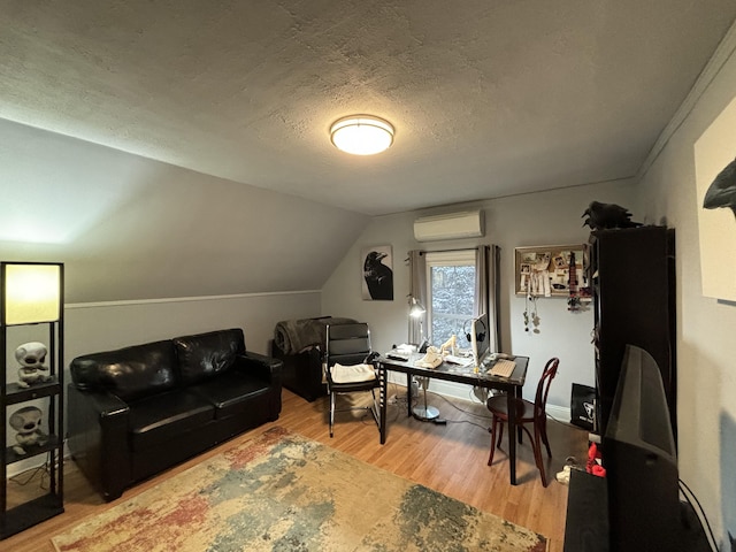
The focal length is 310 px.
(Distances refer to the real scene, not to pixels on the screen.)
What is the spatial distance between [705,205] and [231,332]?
3.97 metres

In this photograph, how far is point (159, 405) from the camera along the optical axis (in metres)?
2.64

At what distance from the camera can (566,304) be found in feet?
10.4

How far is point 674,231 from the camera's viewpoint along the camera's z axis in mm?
1706

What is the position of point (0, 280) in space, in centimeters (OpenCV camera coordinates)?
(-218, 2, 182)

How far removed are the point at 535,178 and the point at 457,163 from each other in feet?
3.11

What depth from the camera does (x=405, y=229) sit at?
421 cm

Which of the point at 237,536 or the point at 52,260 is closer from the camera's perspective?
the point at 237,536

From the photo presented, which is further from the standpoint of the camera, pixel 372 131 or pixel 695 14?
pixel 372 131

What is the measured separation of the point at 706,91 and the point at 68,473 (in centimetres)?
470

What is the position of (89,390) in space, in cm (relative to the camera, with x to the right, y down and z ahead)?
(-231, 95, 254)

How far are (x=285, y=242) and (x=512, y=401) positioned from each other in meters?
2.98

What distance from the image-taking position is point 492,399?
273 centimetres

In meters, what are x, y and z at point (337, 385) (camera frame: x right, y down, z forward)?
(-0.31, 1.11, 3.09)

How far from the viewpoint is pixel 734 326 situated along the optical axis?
1.13 metres

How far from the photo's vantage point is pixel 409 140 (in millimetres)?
1991

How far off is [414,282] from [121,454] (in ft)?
10.6

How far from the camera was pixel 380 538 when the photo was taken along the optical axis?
6.00 feet

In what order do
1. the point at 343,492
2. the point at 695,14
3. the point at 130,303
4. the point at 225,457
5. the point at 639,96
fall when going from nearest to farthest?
the point at 695,14
the point at 639,96
the point at 343,492
the point at 225,457
the point at 130,303

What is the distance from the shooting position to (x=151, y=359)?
2930 mm

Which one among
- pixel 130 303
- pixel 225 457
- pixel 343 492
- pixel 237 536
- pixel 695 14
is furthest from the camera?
pixel 130 303

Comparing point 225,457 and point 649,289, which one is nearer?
point 649,289

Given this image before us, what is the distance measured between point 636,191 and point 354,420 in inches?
140
